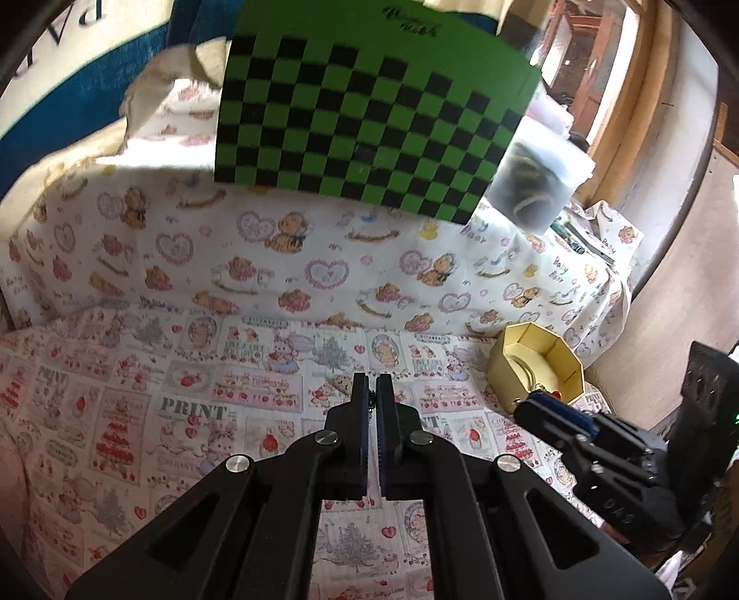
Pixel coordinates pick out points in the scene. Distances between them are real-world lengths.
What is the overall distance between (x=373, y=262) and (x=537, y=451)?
0.252 metres

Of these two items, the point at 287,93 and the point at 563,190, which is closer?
the point at 287,93

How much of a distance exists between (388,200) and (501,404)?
9.21 inches

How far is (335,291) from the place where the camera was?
25.0 cm

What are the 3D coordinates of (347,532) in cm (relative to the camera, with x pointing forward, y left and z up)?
(14.6, 1.4, -15.0)

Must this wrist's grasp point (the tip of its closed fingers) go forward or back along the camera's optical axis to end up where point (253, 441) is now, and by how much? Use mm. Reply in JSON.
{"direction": "forward", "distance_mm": 43}

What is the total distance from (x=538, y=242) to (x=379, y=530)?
0.284 meters

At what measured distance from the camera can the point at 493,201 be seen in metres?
0.256

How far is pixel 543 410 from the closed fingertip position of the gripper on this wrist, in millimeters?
110

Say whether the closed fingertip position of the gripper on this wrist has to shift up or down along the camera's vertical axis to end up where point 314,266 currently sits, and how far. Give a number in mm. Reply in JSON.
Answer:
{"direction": "up", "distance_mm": 69}

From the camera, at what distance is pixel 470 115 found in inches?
5.03

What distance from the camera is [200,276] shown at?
0.209m

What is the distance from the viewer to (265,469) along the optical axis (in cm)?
6.7

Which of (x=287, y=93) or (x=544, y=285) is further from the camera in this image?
(x=544, y=285)

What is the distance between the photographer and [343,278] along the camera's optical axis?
241 mm

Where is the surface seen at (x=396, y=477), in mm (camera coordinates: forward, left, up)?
(65, -8, -45)

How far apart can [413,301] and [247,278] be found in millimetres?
154

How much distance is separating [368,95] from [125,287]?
26.3 centimetres

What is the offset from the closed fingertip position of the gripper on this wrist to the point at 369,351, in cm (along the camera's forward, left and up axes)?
(13.7, -0.2, -0.6)

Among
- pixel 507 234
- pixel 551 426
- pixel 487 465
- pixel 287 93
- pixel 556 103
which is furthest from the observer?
pixel 556 103

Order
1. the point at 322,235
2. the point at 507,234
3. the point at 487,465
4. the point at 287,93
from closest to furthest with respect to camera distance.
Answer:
the point at 487,465, the point at 287,93, the point at 322,235, the point at 507,234

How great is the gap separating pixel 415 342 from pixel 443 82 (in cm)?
23.8

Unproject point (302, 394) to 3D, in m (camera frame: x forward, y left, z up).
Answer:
(0.215, 0.052, -0.069)

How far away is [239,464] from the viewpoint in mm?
65

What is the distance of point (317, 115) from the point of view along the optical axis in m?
0.122

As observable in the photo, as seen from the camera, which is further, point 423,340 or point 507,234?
point 423,340

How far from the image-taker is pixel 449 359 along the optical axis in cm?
29.0
